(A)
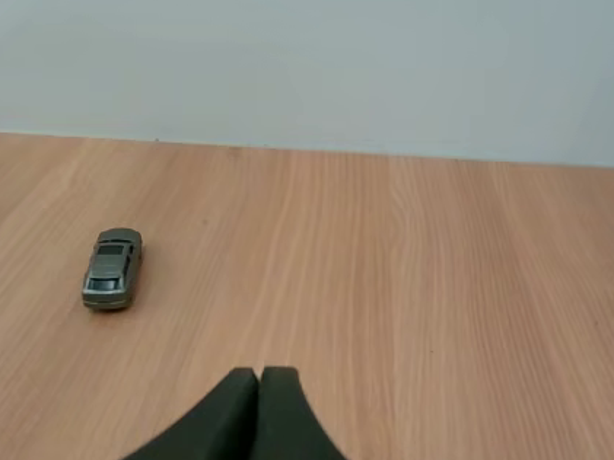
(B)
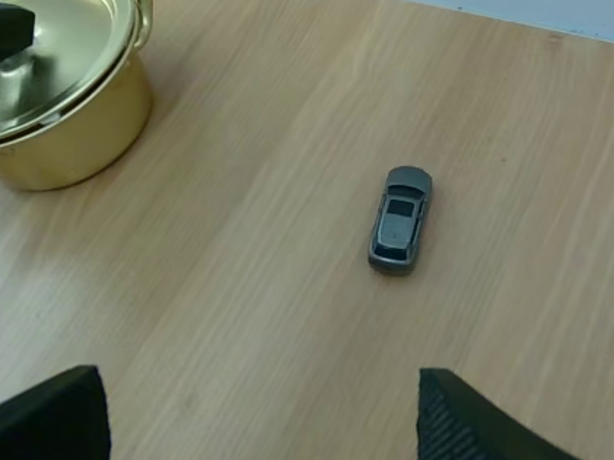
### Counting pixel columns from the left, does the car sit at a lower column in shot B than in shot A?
no

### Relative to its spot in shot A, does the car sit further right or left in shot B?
right

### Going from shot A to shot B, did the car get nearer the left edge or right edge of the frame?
right edge

